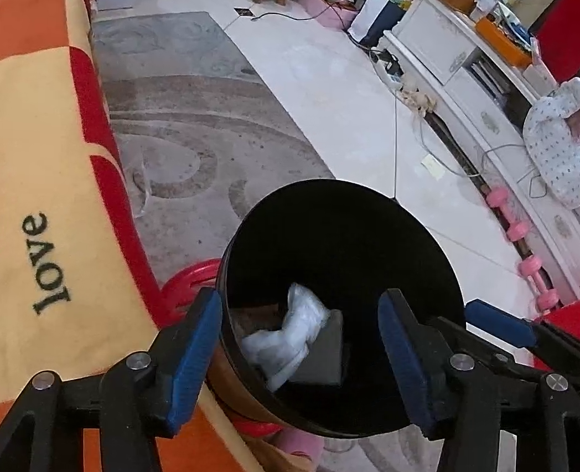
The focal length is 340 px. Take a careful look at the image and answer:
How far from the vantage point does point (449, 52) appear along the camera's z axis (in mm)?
1220

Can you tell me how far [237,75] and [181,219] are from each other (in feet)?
1.956

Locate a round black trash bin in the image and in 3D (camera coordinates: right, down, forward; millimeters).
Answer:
(348, 214), at (52, -19, 300)

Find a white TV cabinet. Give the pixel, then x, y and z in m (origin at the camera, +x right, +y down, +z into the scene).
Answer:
[496,118], at (0.856, -0.474, 1.165)

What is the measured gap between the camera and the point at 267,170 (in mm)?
888

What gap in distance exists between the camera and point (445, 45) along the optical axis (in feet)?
3.989

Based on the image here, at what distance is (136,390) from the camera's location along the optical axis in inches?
2.72

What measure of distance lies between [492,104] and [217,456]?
149.1cm

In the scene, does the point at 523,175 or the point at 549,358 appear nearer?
the point at 549,358

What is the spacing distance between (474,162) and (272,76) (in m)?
0.921

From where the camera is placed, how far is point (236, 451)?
0.487 ft

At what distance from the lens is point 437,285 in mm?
282

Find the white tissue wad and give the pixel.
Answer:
(289, 333)

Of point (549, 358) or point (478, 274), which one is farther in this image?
point (478, 274)

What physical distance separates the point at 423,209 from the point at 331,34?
1040 millimetres

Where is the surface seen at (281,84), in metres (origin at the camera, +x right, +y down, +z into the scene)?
(-0.030, -0.527, 1.110)

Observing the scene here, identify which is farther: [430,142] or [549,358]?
[430,142]

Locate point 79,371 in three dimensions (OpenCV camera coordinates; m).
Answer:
(-0.102, 0.067, 0.134)

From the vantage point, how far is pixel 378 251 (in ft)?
1.045

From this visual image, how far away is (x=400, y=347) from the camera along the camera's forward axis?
91mm
